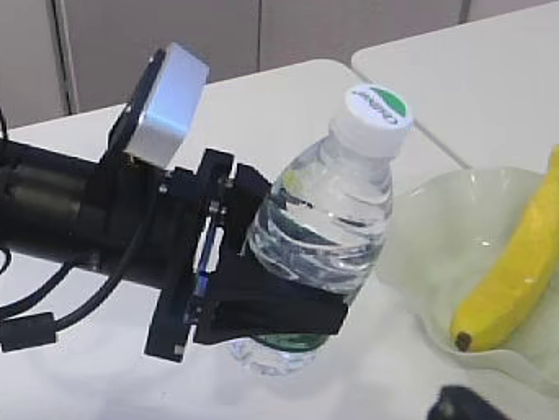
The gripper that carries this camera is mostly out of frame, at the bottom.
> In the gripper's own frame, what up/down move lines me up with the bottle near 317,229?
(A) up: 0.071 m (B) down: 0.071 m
B
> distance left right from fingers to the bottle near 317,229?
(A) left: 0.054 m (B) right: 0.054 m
B
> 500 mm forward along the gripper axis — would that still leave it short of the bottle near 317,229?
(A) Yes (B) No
B
